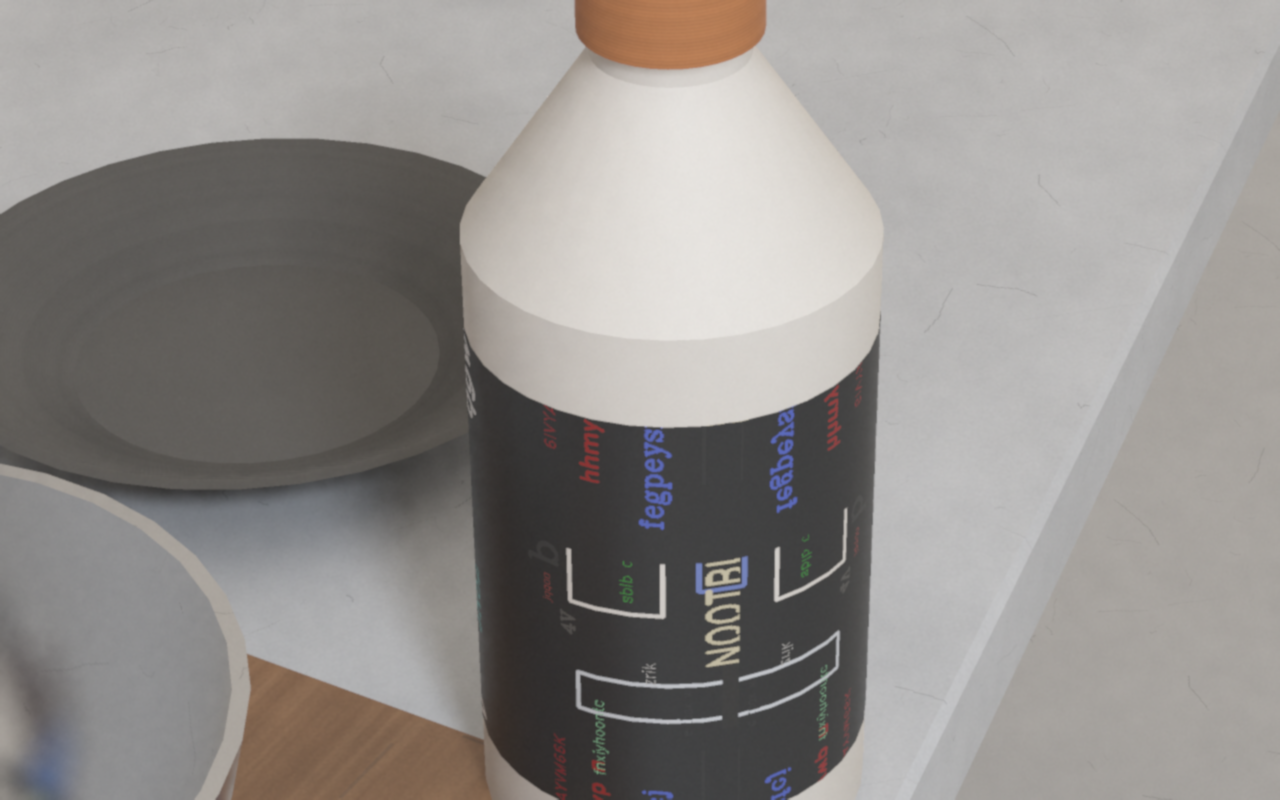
What's the distance to the point at column 657, row 672 from the camera position?
A) 52.0 centimeters B) 32.3 centimeters
A
What's the distance to the point at column 309, row 710 from the camera position?
A) 171.8 centimeters B) 120.2 centimeters C) 58.8 centimeters D) 84.1 centimeters
C
What's the distance to the plate at pixel column 236, row 314 from the camera position?
A) 121.5 centimeters B) 69.7 centimeters C) 23.0 centimeters D) 40.0 centimeters
B
